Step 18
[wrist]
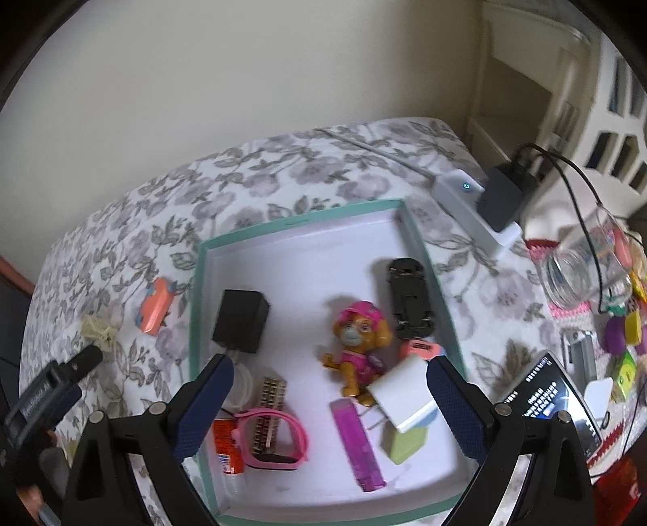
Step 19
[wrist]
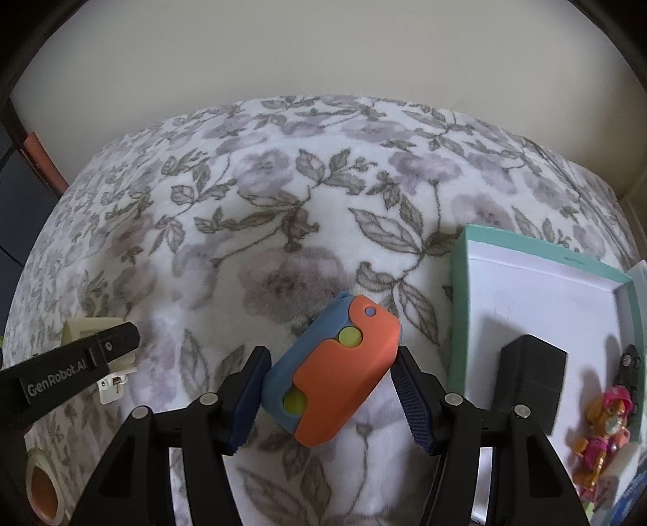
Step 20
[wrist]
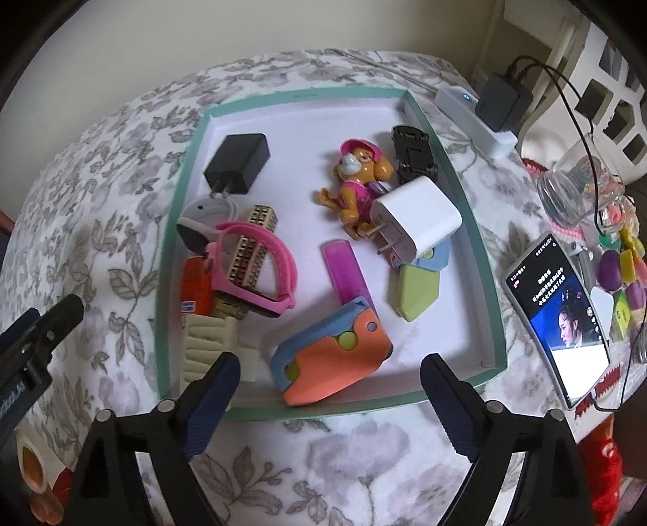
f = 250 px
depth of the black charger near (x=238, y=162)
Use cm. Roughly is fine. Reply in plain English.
17 cm, roughly.
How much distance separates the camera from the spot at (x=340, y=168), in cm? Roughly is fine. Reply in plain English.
Depth: 17 cm.
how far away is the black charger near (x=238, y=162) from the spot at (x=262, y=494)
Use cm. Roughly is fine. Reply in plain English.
My estimate is 26 cm.
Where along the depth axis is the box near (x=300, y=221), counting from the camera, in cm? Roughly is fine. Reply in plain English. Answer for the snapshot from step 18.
26 cm, roughly.
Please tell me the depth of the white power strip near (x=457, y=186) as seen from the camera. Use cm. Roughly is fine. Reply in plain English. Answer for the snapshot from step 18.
The depth is 25 cm.
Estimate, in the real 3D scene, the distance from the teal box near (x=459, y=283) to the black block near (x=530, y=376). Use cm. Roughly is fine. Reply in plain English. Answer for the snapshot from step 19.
Somewhere around 7 cm.
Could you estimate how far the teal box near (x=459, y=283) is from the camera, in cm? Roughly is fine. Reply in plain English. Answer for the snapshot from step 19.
Depth: 14 cm.
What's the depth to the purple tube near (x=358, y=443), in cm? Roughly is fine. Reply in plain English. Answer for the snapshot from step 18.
Around 17 cm.
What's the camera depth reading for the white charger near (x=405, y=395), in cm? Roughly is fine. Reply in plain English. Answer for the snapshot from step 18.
The depth is 15 cm.
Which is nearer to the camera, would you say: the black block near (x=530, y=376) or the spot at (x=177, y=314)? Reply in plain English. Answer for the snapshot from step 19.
The black block near (x=530, y=376) is nearer the lens.
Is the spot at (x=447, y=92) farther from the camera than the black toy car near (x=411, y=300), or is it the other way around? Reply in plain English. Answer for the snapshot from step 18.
The spot at (x=447, y=92) is the farther one.
